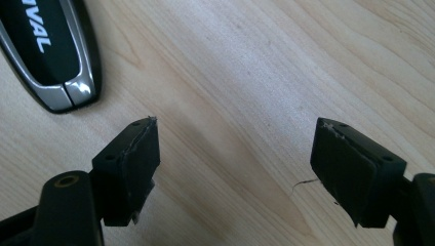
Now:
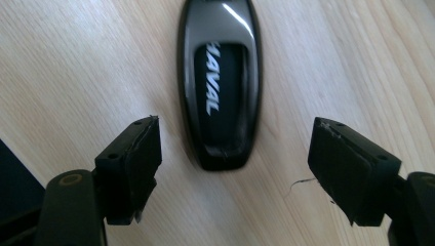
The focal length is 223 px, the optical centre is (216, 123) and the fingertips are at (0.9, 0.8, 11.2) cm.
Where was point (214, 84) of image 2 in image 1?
[36, 18]
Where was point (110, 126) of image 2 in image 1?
out of view
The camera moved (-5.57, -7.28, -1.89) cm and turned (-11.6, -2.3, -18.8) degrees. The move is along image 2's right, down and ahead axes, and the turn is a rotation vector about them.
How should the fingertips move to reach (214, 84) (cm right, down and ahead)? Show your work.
Same point in image 1: (36, 18)
Lens distortion: small
Corrected for the turn = (36, 18) rotated by (11.6, 2.3, 18.8) degrees = (80, -100)
Parallax in y = -100 - 84 = -184 px
Pixels from centre = -100 - 123 = -223 px
Depth = (focal length * move down - pixels from centre * move ahead) / parallax = (223 * (-7.28) - (-223) * (-1.89)) / (-184) = (-1623.44 - 421.47) / (-184) = -2044.91 / (-184) = 11.1 cm
Right of the camera = (x - centre x) * depth / focal length = (214 - 216) * 11.1 / 223 = -0.1 cm
Down from the camera = (y - centre y) * depth / focal length = (84 - 123) * 11.1 / 223 = -1.9 cm
Offset = (right, down, depth) - fingertips = (-0.1, -1.9, 11.1) - (0.9, 0.8, 11.2) = (-1.0, -2.7, -0.1) cm
Between the fingers? no
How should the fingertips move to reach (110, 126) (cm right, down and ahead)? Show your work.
Same point in image 1: out of view, so can't triangulate
Depth by eye: about 12.3 cm
Right of the camera = (x - centre x) * depth / focal length = (110 - 216) * 12.3 / 223 = -5.8 cm
Down from the camera = (y - centre y) * depth / focal length = (126 - 123) * 12.3 / 223 = 0.2 cm
Offset = (right, down, depth) - fingertips = (-5.8, 0.2, 12.3) - (0.9, 0.8, 11.2) = (-6.7, -0.6, 1.1) cm
Between the fingers? no
